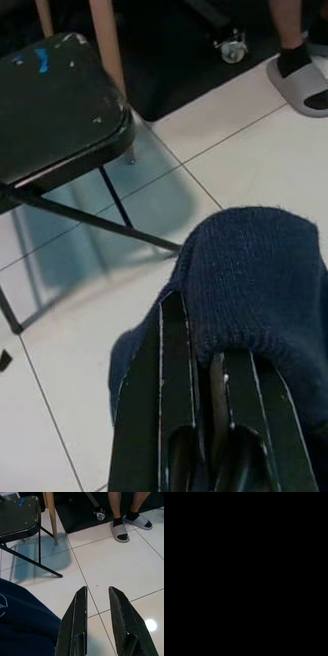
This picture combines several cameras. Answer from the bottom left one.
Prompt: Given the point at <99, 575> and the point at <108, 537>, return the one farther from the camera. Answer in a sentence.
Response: The farther one is the point at <108, 537>.

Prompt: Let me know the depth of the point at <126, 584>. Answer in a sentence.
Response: I'd say 86.7 cm.

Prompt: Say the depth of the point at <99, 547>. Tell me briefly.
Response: Roughly 106.2 cm.

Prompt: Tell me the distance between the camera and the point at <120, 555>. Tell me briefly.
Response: 99.9 cm or so.

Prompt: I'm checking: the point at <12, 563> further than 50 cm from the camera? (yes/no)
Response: Yes.

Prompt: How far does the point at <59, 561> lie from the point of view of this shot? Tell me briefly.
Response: About 102.5 cm from the camera.

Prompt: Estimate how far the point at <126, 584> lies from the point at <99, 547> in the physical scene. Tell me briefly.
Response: Just about 36.2 cm.

